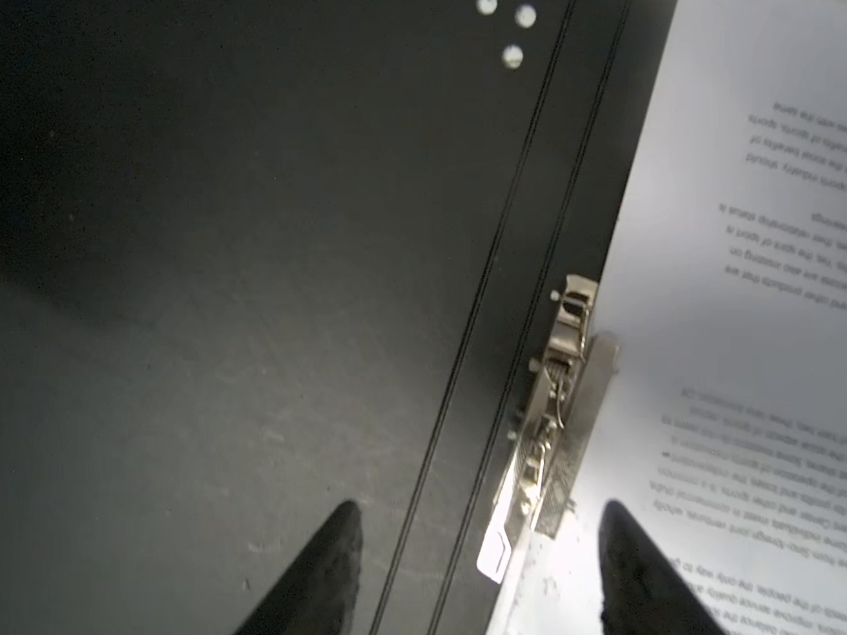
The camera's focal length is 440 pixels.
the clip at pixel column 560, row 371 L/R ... right
